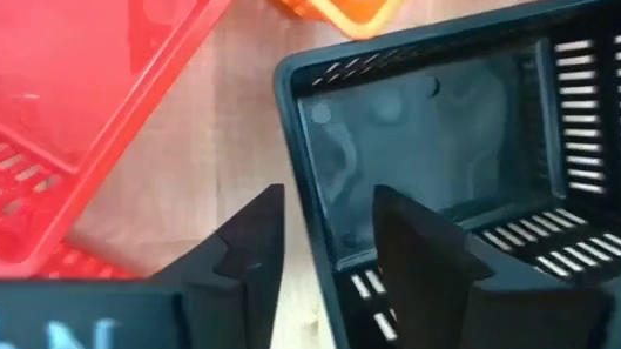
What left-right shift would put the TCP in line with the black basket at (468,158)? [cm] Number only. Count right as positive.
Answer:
8.0
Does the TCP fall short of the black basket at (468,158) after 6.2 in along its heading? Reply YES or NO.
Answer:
NO
